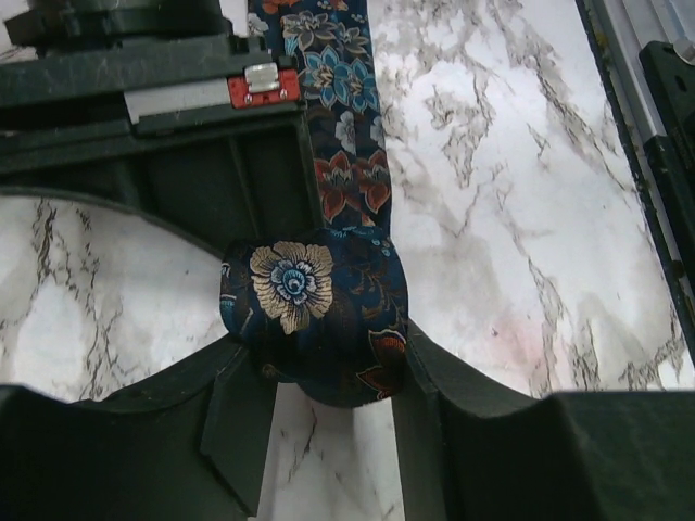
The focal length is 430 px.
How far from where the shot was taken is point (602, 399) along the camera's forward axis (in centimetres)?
3.3

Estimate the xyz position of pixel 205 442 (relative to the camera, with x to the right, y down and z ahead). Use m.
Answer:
(-0.023, 0.028, 0.068)

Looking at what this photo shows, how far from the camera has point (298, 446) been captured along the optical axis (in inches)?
6.36

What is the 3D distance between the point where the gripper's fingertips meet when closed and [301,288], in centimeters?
4.2

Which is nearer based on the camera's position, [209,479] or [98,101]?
[209,479]

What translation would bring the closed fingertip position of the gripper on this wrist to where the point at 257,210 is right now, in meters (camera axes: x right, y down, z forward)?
(-0.027, -0.039, 0.002)

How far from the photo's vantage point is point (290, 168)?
5.84 inches

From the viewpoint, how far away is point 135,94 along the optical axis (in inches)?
4.55

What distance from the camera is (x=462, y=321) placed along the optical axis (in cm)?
19.7

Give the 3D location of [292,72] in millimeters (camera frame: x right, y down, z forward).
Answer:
(-16, -55, 121)

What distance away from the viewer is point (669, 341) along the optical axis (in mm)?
213

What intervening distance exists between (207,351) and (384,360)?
1.72 inches

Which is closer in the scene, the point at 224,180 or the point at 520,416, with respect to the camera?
the point at 520,416

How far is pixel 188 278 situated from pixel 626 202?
247 millimetres

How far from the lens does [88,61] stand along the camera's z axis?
0.11 metres

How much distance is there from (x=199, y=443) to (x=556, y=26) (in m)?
0.37

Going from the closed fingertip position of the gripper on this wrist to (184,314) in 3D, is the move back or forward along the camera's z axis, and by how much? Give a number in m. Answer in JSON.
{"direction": "forward", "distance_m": 0.026}

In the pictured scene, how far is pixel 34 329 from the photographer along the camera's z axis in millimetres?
162

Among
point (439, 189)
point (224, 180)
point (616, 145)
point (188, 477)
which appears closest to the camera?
point (188, 477)

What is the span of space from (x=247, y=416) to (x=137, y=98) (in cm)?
9.0

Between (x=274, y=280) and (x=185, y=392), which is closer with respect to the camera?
(x=185, y=392)

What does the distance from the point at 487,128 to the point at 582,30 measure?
5.91 inches

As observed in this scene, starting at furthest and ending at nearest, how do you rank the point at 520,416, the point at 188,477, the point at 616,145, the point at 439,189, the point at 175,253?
the point at 616,145 → the point at 439,189 → the point at 175,253 → the point at 188,477 → the point at 520,416

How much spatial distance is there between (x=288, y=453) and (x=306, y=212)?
0.09 meters

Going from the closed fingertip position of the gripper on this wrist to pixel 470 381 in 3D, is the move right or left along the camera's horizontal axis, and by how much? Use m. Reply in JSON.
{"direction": "right", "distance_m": 0.029}

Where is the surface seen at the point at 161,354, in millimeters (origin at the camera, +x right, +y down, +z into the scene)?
(-74, 35, 166)

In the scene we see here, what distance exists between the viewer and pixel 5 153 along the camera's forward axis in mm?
123
